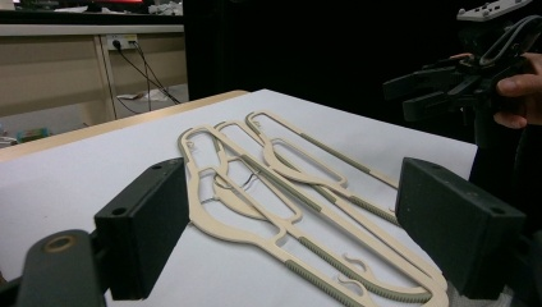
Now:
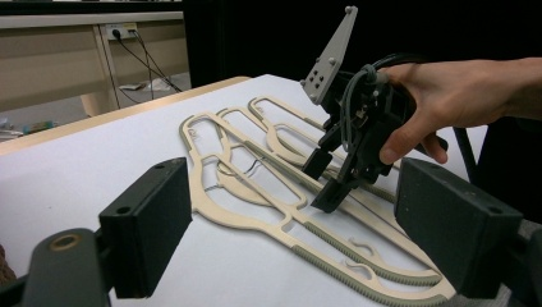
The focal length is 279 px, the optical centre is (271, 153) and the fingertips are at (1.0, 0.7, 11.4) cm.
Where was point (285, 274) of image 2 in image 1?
[278, 289]
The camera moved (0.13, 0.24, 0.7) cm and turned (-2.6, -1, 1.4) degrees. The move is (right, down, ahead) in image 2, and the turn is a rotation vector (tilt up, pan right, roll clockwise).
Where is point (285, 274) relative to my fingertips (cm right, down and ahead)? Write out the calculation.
Same point in image 1: (278, 289)
Lens distortion: small
Without the rotation = (278, 289) rotated by (2.6, 1, -1.4) degrees = (286, 273)
Parallax in x = 286 - 285 = 1 px, too small to triangulate
Depth by eye: about 22.7 cm
Right of the camera = (x - centre x) * depth / focal length = (285 - 271) * 22.7 / 279 = 1.1 cm
Down from the camera = (y - centre y) * depth / focal length = (274 - 153) * 22.7 / 279 = 9.8 cm
Offset = (right, down, depth) - fingertips = (1.1, 9.8, 22.7) - (1.0, 0.7, 11.4) = (0.1, 9.1, 11.3) cm
If I closed now, would that point be between the fingertips? no
